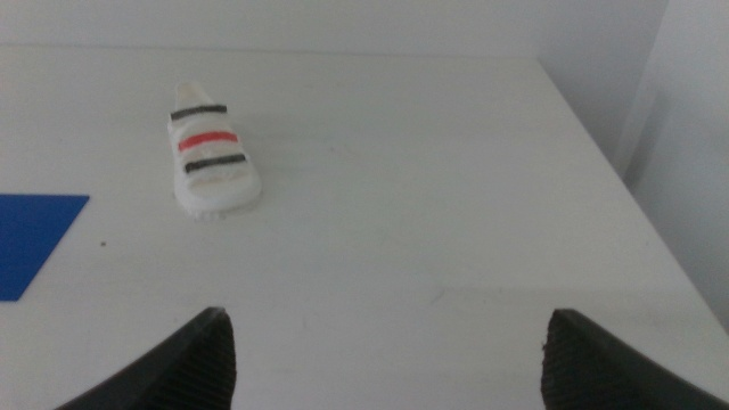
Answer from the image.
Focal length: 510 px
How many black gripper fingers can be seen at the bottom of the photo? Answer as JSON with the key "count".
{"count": 2}
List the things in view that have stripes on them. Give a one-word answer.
Shoe
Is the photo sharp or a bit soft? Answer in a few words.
A bit soft
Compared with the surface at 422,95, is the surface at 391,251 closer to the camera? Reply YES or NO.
YES
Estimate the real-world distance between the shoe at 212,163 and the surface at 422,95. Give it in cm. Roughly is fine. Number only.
26
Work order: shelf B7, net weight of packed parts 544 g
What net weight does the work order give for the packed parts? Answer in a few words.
544 g
